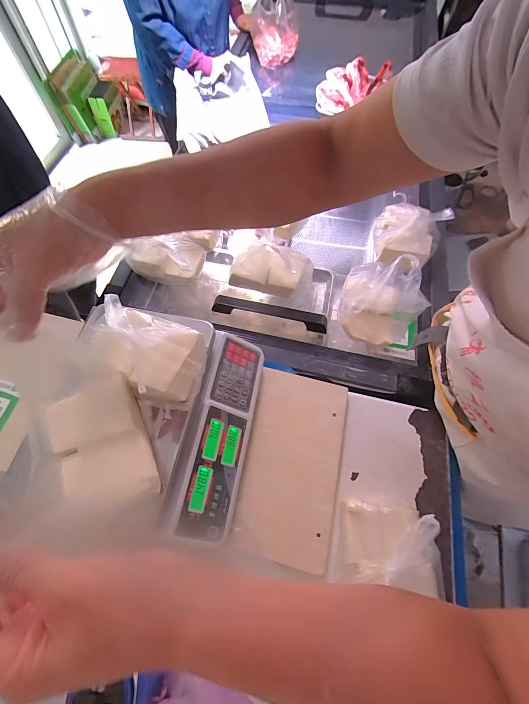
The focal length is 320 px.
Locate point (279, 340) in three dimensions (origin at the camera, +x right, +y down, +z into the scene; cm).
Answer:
(3.0, -2.8, 71.7)

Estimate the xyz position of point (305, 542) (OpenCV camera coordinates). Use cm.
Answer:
(6.1, 29.0, 50.2)

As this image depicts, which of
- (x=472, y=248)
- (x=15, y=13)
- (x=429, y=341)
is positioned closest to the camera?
(x=429, y=341)

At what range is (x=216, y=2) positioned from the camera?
4.041 ft

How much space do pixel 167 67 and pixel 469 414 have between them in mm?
1453

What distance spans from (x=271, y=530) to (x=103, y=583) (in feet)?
1.182

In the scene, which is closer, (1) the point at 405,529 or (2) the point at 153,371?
(2) the point at 153,371

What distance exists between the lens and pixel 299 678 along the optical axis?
0.208m

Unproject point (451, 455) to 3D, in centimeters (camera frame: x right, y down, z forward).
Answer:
(32.1, 17.6, 58.0)

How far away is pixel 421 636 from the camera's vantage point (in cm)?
25.5

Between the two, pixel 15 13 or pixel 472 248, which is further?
pixel 15 13

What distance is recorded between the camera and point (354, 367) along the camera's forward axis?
2.283 ft

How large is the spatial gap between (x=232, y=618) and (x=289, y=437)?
363 mm

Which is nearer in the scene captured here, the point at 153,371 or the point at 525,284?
the point at 525,284

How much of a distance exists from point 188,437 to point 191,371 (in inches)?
3.88

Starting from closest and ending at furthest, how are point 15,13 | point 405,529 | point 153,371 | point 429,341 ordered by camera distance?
point 153,371
point 405,529
point 429,341
point 15,13

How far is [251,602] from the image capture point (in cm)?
21.7

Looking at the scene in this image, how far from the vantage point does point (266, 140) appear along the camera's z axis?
310mm

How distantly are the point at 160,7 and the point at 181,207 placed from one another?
47.19 inches

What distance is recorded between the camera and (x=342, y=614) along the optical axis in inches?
9.60

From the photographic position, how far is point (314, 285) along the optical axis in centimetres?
103.6

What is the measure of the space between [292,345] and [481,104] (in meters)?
0.525

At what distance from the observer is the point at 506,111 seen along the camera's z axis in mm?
211
